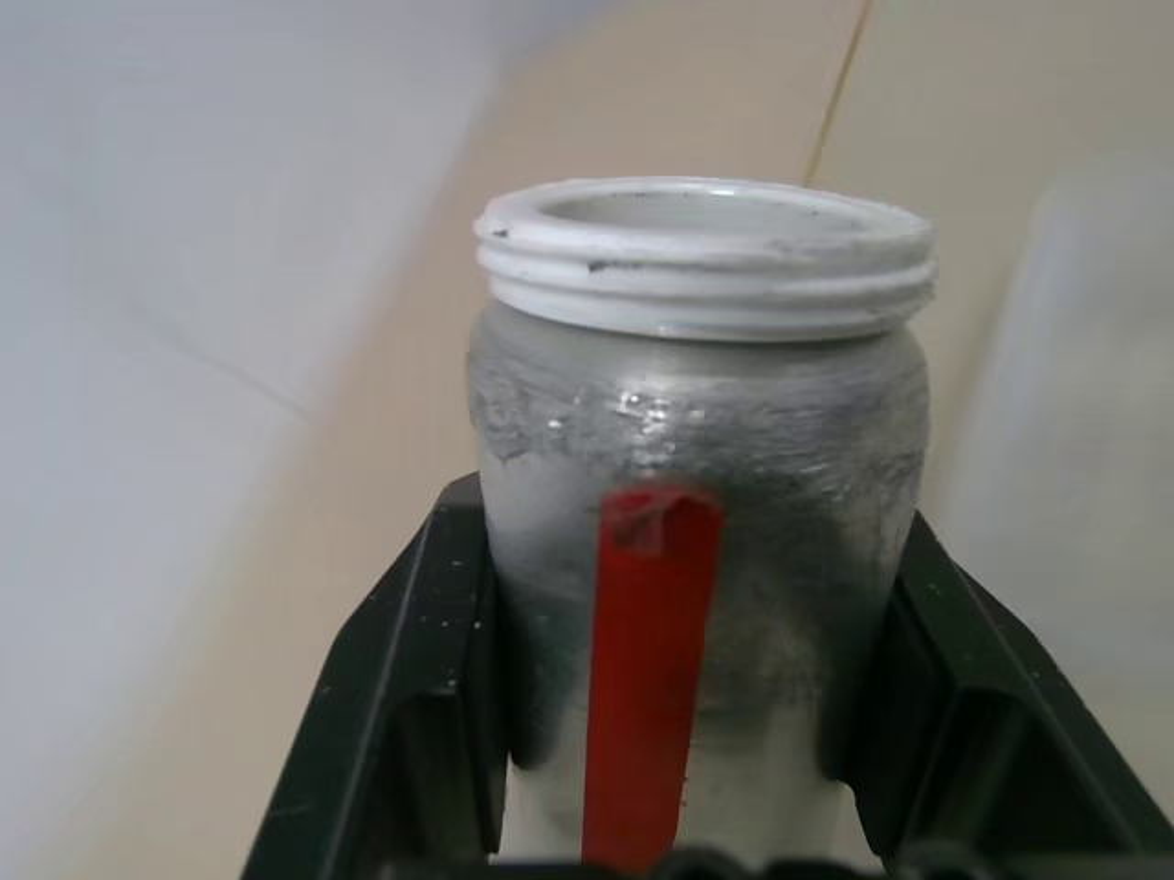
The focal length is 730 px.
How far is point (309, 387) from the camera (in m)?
0.55
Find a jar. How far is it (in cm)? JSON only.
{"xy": [699, 338], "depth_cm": 5.5}
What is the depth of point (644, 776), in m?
0.06
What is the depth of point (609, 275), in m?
0.06
